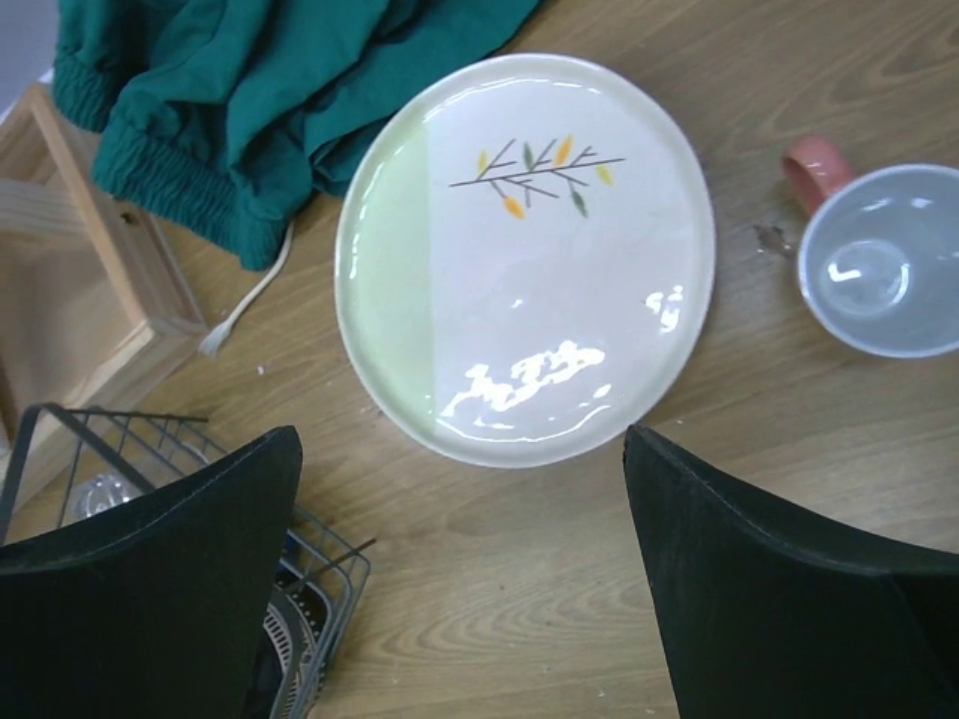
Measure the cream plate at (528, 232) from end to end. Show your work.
Real size ~ 20.7 cm
Endpoints: (525, 56), (525, 466)
Size in pixels = 466 - 56 = 410 px
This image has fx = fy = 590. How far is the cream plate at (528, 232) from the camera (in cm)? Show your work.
Distance from the camera = focal length * real size / size in pixels = 590 * 20.7 / 410 = 29.8 cm
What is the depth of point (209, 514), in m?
0.10
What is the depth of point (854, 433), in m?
0.29
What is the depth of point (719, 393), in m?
0.32
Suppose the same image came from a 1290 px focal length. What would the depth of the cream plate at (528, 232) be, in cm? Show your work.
Distance from the camera = focal length * real size / size in pixels = 1290 * 20.7 / 410 = 65.1 cm
